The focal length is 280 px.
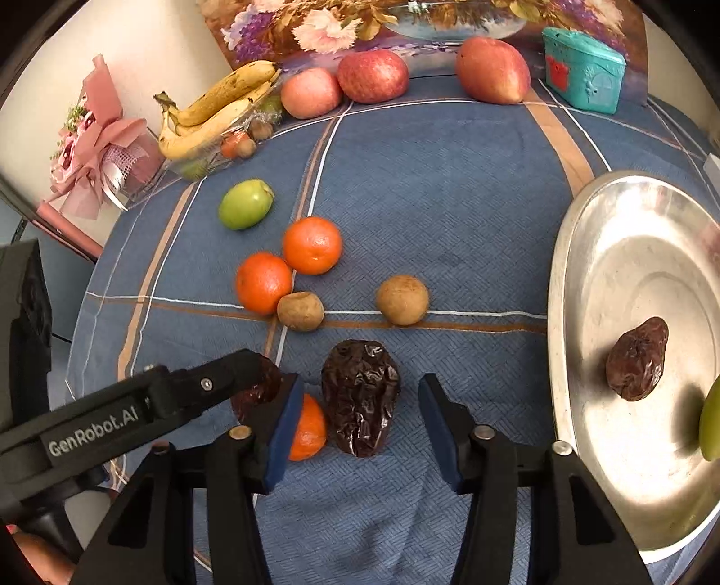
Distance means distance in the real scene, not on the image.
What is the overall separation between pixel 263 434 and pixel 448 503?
0.10 metres

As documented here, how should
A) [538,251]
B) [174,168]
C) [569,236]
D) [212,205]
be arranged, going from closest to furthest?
[569,236], [538,251], [212,205], [174,168]

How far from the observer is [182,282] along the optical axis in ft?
0.77

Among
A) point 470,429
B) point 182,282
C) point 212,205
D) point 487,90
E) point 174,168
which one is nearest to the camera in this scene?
point 470,429

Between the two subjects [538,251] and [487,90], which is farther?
[487,90]

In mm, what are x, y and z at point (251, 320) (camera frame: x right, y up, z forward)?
(-76, -8, 185)

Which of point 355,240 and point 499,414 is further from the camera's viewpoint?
point 355,240

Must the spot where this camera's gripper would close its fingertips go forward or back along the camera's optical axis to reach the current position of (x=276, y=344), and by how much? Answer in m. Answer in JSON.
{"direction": "forward", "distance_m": 0.042}

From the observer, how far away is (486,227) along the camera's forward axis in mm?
150

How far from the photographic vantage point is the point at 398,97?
23.7 cm

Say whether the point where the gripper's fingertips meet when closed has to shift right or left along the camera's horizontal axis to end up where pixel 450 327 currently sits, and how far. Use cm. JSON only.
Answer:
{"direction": "right", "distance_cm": 4.7}

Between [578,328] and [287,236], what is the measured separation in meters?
0.17

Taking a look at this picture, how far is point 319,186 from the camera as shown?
0.21 m

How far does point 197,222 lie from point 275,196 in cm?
11.6

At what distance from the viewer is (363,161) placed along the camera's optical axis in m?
0.20

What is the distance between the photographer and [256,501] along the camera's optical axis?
13.4 cm

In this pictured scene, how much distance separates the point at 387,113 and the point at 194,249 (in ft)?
0.80

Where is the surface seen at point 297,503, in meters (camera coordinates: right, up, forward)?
(-0.036, -0.112, 0.128)

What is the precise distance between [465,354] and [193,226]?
30.5 cm

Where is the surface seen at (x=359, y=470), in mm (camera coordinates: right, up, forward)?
(0, -84, 126)

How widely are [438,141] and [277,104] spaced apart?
22.1cm

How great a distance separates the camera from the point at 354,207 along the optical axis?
189 millimetres

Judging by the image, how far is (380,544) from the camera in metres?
0.10

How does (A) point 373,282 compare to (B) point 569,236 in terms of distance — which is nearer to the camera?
(B) point 569,236

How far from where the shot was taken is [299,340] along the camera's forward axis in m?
0.17

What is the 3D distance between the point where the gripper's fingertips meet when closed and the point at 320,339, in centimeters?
4.4

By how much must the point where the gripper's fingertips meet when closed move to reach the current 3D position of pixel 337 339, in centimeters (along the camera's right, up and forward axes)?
(-1.4, 1.9, 2.9)
